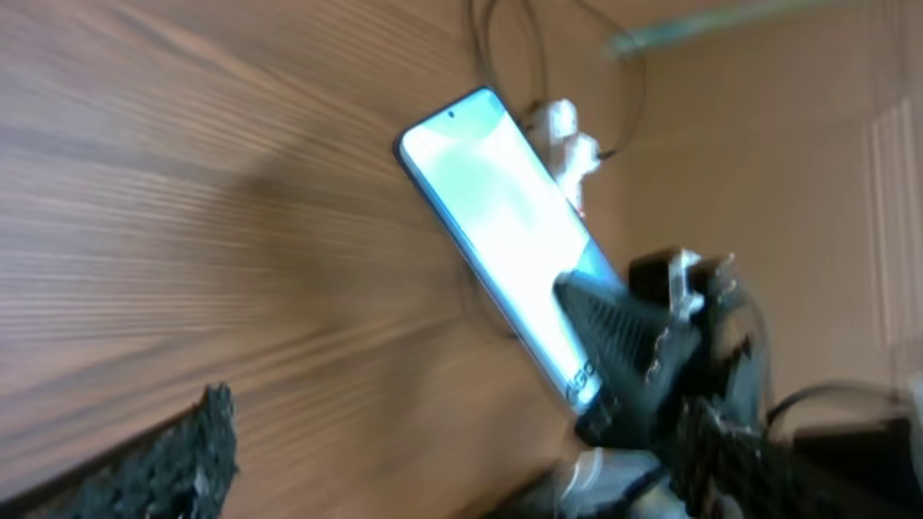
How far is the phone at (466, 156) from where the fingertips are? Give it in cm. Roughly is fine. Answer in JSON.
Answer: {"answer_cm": 15}
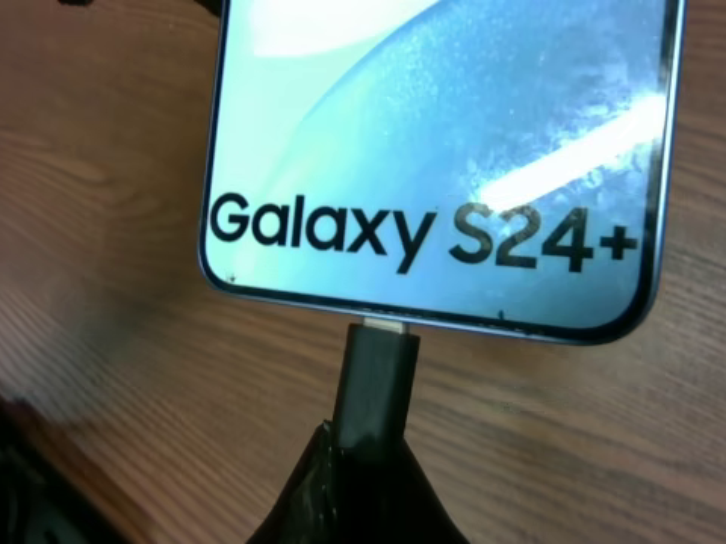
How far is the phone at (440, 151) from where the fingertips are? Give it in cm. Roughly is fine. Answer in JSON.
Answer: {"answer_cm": 6}
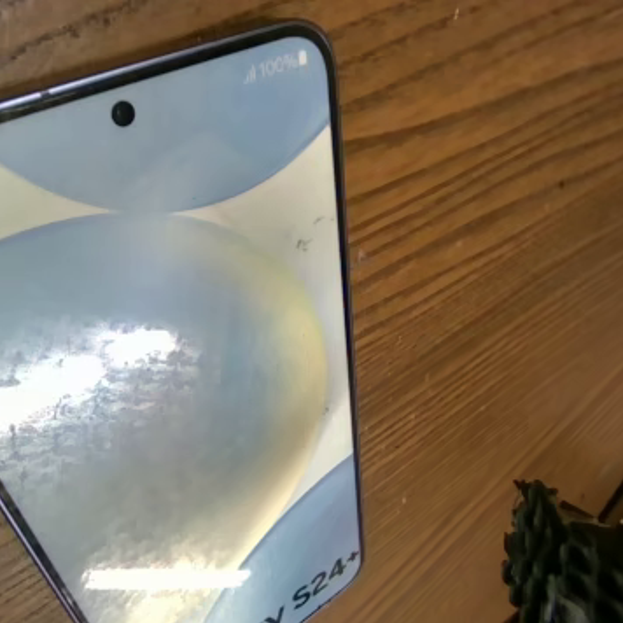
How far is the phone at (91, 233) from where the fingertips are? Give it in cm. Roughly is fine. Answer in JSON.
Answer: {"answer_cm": 5}
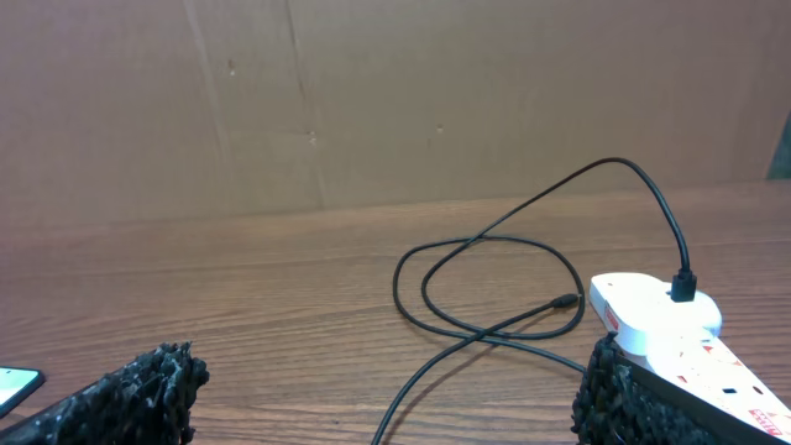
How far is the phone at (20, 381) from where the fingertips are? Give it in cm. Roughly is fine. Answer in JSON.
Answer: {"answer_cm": 43}
